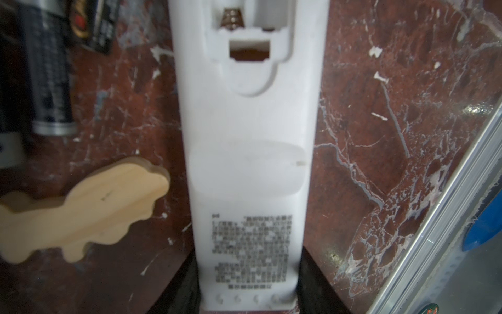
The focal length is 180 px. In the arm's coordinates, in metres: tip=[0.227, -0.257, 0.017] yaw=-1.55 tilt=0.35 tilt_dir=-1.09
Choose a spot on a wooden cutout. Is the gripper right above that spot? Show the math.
Wooden cutout: at (112, 200)
Spot straight below the gripper: (248, 258)
Offset right in the image ≈ -0.053 m
Offset up in the image ≈ 0.042 m
Image right, in the arm's axes = (cos(yaw), sin(yaw)) = (cos(-1.55), sin(-1.55)) = (0.021, -1.000)
Image up, in the arm's axes = (-sin(yaw), cos(yaw)) = (1.000, 0.021)
Move = offset right × image right + offset up × image up = -0.053 × (0.021, -1.000) + 0.042 × (1.000, 0.021) = (0.041, 0.054) m
New position = tip + move = (0.227, -0.257) + (0.041, 0.054) = (0.268, -0.203) m
Distance to move = √(0.041² + 0.054²) = 0.068 m
Lined up (within 0.02 m)? 0.068 ≥ 0.02, so no
